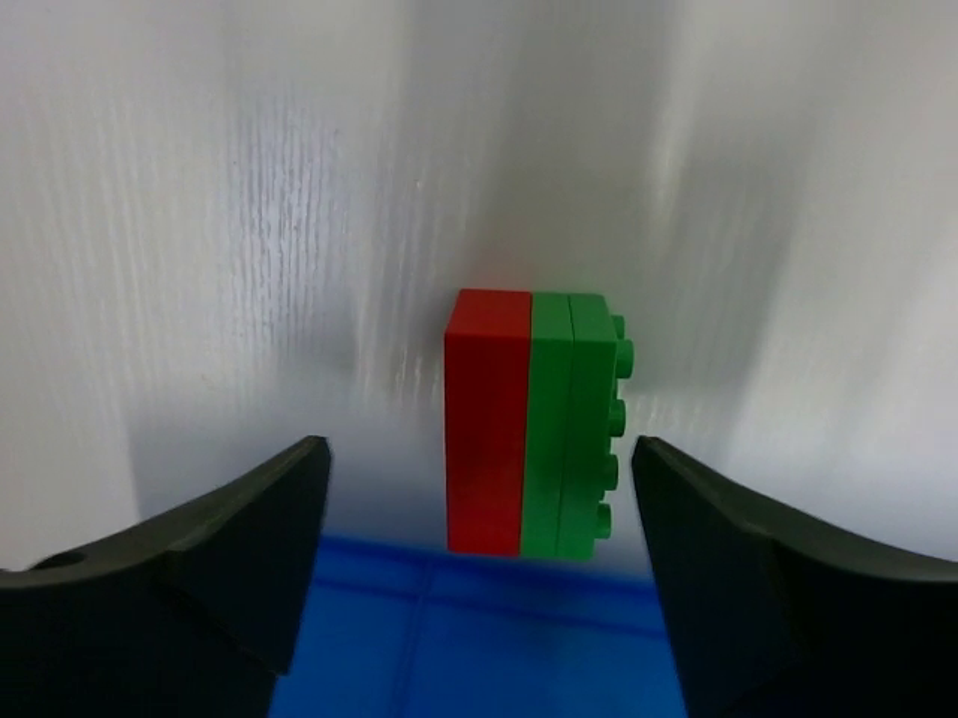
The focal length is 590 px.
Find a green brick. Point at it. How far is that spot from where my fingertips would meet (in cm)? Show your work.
Where the fingertips would meet: at (478, 452), depth ≈ 14.9 cm
Green brick: at (550, 359), depth ≈ 12.9 cm
Forward = object depth − fingertip depth = 12.9 − 14.9 = -2.0 cm
Right of the fingertips ≈ 1.6 cm
Down from the fingertips ≈ -2.3 cm
Straight-line distance = √(forward² + right² + down²) = √((-2.0)² + 1.6² + (-2.3)²) = 3.4 cm
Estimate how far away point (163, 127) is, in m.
0.14
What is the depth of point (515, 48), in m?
0.13
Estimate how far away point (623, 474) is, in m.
0.18
